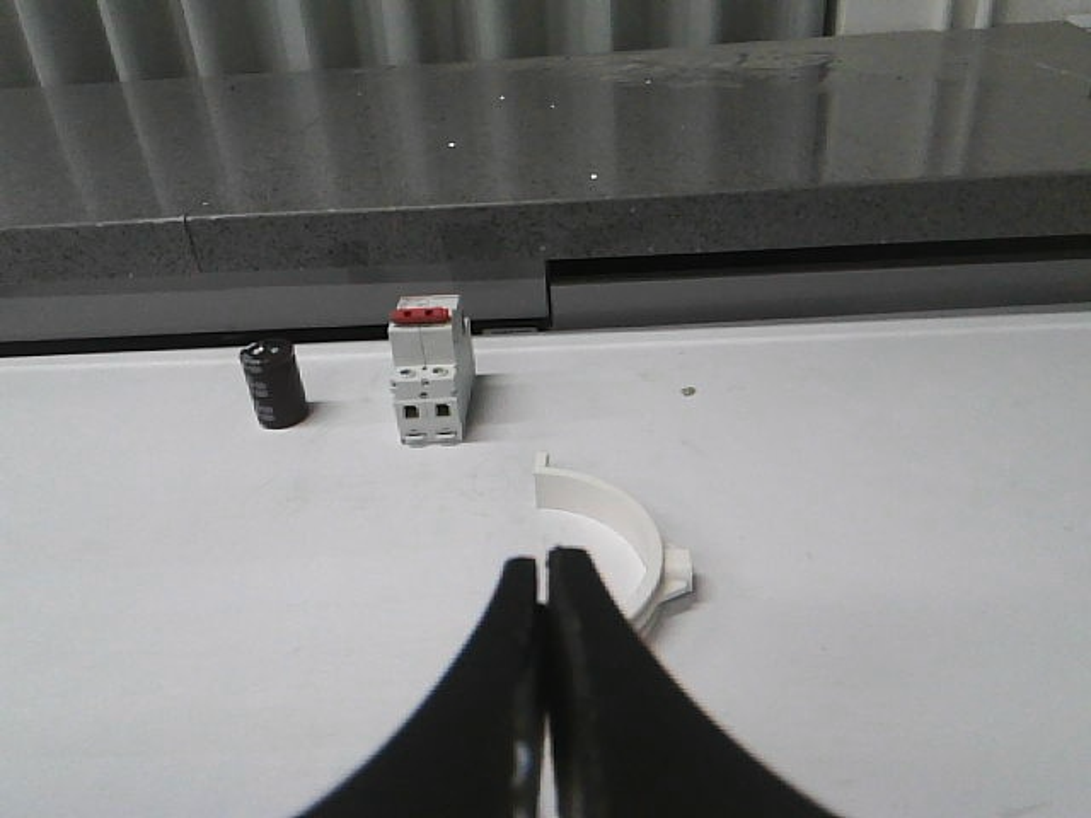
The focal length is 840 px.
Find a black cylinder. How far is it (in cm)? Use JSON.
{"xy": [270, 370], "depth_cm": 47.1}
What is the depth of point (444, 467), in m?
0.448
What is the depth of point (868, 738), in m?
0.291
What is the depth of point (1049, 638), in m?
0.323
